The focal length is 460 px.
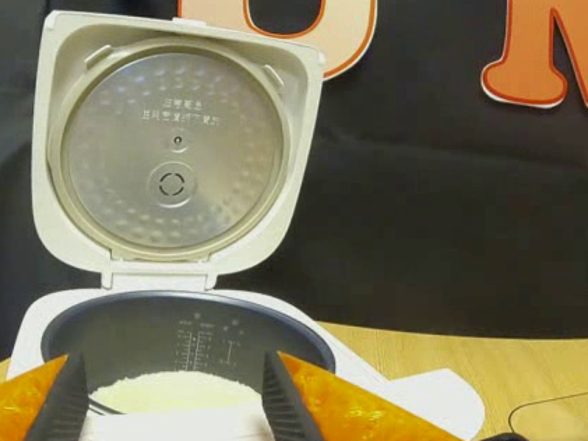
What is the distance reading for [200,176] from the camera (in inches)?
15.17

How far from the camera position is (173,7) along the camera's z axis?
24.72 inches

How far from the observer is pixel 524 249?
0.596 m

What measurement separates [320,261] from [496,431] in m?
0.380

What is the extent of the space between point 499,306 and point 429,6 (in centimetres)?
49.5

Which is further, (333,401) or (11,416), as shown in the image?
(333,401)

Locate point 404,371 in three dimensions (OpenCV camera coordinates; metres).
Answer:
(0.168, 0.244, 0.600)

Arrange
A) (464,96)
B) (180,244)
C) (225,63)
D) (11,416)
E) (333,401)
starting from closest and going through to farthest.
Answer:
(11,416) → (333,401) → (225,63) → (180,244) → (464,96)

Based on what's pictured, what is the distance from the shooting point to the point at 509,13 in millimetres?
478

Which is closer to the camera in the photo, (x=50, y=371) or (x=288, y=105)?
(x=50, y=371)

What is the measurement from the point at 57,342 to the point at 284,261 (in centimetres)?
42.5

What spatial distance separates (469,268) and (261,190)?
0.379 m

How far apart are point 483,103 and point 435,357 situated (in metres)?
0.408

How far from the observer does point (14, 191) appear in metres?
0.626

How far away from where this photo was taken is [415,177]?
589 mm

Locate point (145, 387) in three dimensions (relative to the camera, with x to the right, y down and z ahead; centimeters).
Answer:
(-13.1, 18.6, 38.8)

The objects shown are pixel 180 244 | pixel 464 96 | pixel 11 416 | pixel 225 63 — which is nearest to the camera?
pixel 11 416

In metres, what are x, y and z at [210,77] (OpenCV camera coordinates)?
(-0.066, -0.134, 0.346)

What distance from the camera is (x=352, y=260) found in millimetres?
654

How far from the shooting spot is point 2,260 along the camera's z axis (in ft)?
2.034

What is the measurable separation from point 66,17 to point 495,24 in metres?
0.506

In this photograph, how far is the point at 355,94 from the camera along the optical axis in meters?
0.565
